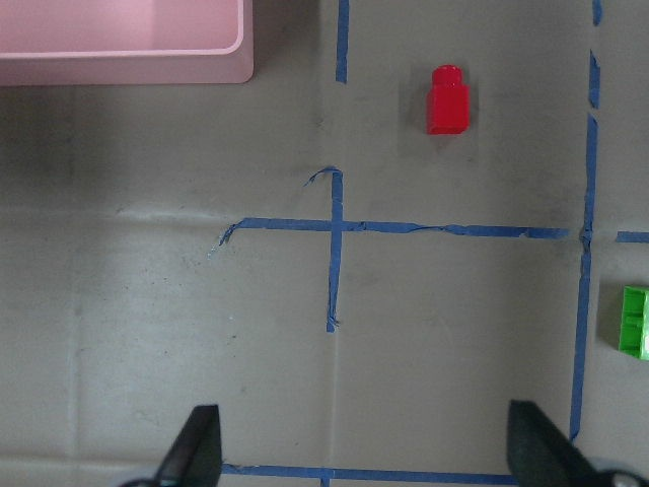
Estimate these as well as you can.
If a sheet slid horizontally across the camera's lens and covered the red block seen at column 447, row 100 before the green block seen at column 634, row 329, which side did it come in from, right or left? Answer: left
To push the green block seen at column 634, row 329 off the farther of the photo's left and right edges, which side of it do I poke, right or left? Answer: right
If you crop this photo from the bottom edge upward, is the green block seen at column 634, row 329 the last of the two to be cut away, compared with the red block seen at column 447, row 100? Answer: no
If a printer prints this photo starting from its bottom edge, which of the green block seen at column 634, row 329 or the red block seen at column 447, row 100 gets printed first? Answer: the green block
